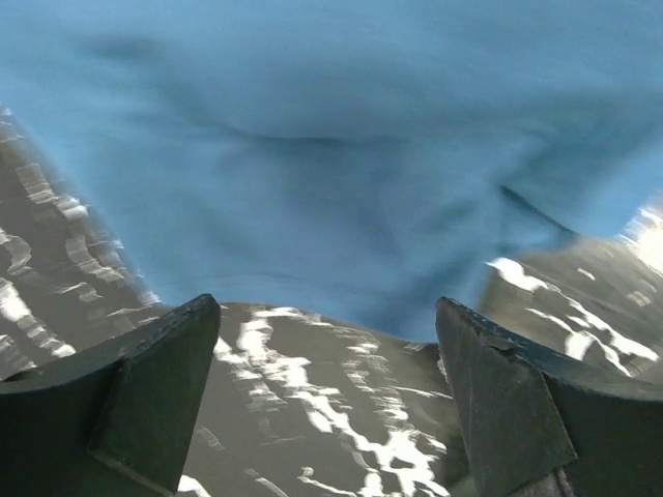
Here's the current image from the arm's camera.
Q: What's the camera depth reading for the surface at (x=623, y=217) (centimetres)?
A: 14.2
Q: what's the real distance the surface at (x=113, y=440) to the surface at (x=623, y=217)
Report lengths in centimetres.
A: 16.7
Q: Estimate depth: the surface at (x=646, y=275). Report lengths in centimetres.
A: 19.0
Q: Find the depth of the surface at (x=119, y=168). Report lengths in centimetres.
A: 18.7
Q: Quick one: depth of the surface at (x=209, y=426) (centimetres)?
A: 27.7
